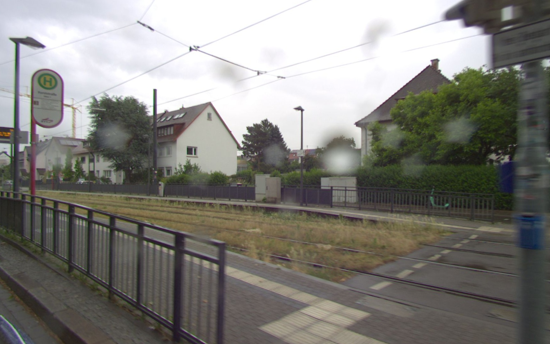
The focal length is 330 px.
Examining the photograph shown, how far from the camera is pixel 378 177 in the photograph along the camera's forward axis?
64.6 ft

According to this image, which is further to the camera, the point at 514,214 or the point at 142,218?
the point at 514,214

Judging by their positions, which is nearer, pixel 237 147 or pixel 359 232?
pixel 359 232

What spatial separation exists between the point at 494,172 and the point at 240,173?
3590 centimetres

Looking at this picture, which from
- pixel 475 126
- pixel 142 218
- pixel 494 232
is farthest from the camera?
pixel 475 126

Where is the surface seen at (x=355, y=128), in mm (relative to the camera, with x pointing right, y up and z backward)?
(8199, 4286, -33689)

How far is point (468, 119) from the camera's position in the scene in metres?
17.6

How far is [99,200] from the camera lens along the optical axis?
84.5ft

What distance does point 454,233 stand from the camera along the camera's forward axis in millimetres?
9172

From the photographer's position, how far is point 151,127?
44.7 meters

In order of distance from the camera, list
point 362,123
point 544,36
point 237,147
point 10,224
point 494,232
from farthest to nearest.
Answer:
point 237,147
point 362,123
point 494,232
point 10,224
point 544,36

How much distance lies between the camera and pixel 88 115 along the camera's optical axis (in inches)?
1771

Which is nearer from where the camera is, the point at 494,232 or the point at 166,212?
the point at 494,232

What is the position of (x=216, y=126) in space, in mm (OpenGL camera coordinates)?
(-8621, 6540, -49631)

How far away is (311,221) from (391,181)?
875cm

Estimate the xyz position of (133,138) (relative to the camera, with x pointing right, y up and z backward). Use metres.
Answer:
(-17.98, 4.11, -43.28)

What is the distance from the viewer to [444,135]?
17584 mm

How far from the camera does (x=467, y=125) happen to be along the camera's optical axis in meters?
16.6

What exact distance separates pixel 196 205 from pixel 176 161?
28.5m

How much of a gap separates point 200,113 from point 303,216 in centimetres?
3824

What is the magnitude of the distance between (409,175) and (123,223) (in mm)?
14409

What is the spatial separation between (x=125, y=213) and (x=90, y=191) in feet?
70.5

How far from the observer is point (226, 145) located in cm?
5105
